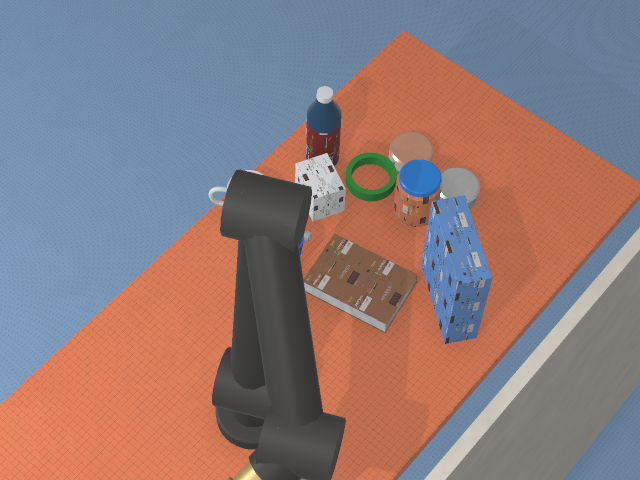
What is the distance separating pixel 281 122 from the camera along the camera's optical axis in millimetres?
3482

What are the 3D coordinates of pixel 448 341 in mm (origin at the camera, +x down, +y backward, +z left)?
(181, -2315, -230)

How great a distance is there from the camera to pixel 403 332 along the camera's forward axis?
233.2 cm

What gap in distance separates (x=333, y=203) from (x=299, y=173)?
0.085 meters

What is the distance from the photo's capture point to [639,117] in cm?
351.6

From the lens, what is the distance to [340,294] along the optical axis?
233.2 cm

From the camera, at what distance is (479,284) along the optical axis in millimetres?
2155

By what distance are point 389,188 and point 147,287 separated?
494 millimetres

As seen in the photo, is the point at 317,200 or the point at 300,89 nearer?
the point at 317,200

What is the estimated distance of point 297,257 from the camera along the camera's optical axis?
1856mm

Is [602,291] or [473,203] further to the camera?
[473,203]

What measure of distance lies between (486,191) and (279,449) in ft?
2.791

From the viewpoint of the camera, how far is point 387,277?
7.719ft

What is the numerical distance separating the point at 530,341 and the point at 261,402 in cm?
122.1

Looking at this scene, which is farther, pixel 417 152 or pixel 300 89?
pixel 300 89

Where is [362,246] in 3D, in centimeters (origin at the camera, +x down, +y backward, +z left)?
(1.2, -242.6, -8.0)

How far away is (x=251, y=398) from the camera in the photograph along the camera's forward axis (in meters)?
2.090
